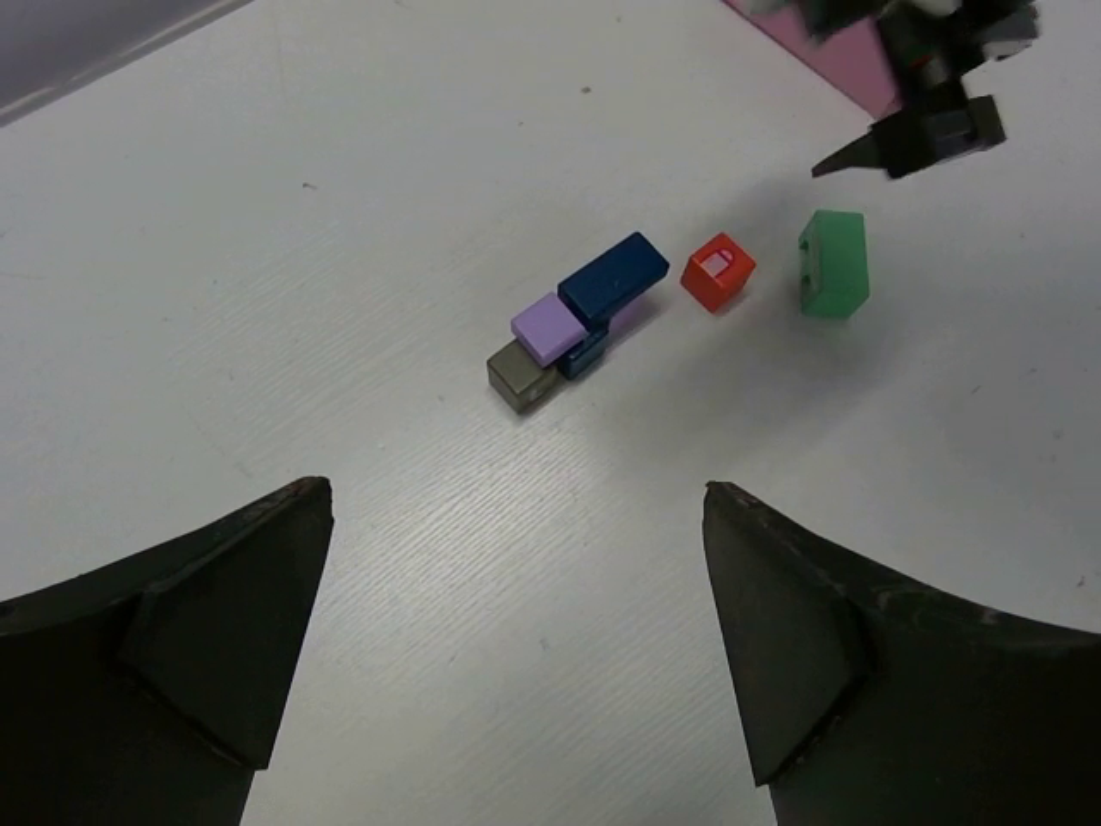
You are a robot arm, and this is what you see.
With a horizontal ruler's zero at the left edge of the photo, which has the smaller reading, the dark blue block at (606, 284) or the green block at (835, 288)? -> the dark blue block
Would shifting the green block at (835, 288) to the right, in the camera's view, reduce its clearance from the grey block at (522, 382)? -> no
